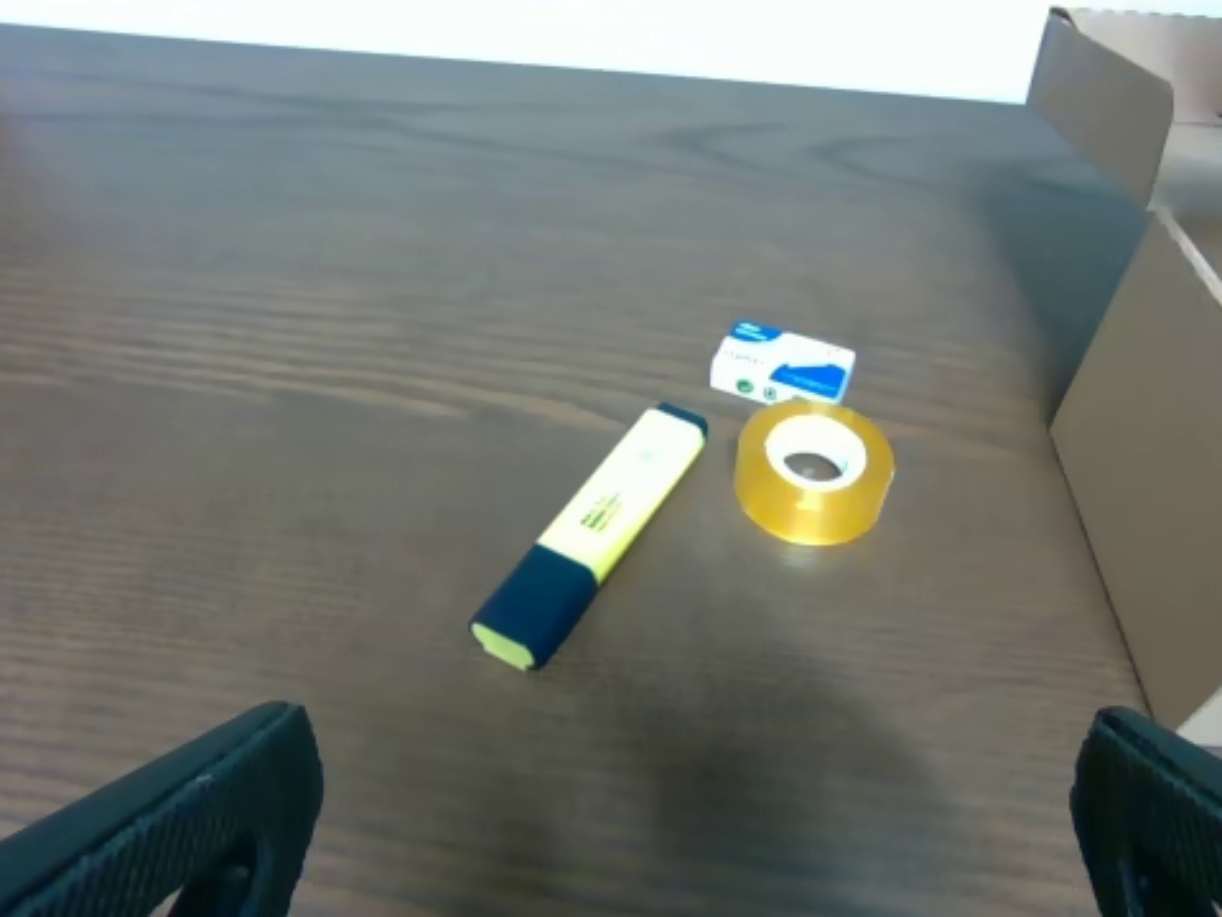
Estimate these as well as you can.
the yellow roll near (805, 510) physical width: 5.4 centimetres
